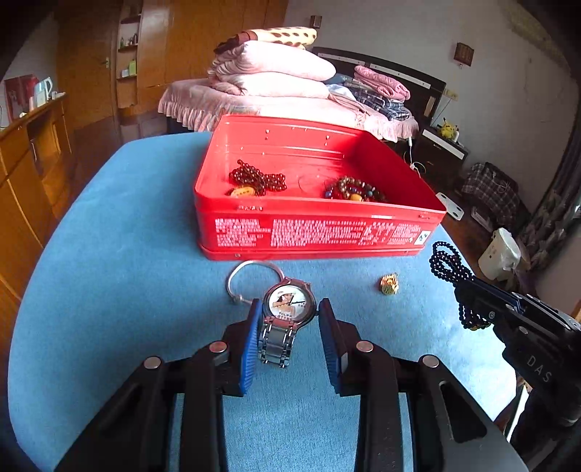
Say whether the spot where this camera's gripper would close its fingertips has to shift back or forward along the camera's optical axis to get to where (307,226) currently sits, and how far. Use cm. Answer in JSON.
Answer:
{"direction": "forward", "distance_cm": 4.5}

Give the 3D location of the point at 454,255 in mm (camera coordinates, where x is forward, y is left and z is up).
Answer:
(145, -133, -7)

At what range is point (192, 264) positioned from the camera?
184 millimetres

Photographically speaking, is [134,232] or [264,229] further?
[134,232]

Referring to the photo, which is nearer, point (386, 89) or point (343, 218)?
point (343, 218)

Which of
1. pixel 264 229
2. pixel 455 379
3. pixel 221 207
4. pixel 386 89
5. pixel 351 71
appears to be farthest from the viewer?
pixel 351 71

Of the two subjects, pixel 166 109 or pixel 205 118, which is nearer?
pixel 205 118

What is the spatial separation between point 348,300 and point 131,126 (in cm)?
330.6

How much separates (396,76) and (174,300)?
9.176 feet

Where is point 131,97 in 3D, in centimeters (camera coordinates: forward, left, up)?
(199.0, 223.9, 210.8)

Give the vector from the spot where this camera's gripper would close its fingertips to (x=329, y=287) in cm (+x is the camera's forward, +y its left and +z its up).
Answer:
(6.0, -3.4, 0.0)

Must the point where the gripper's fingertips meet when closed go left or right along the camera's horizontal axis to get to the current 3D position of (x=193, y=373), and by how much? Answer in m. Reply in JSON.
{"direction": "left", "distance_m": 0.033}

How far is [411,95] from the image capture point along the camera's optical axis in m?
1.72

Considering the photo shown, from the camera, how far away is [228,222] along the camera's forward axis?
0.525ft

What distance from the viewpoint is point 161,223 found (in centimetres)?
21.0

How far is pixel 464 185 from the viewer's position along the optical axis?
1587mm

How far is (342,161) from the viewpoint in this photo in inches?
14.72

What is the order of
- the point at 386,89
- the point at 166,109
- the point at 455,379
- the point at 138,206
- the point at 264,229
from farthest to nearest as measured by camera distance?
the point at 166,109, the point at 386,89, the point at 138,206, the point at 264,229, the point at 455,379

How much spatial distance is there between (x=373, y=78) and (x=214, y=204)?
6.125ft

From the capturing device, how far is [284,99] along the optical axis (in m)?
0.98

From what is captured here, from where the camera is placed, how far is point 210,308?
0.524 feet

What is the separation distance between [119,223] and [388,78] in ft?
6.24

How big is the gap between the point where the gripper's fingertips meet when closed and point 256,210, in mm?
70

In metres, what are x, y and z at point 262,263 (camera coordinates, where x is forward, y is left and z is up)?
(0.196, 0.024, -0.014)

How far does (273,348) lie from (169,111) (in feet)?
7.00

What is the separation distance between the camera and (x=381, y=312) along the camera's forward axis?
180 millimetres

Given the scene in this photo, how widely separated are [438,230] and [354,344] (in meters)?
0.30
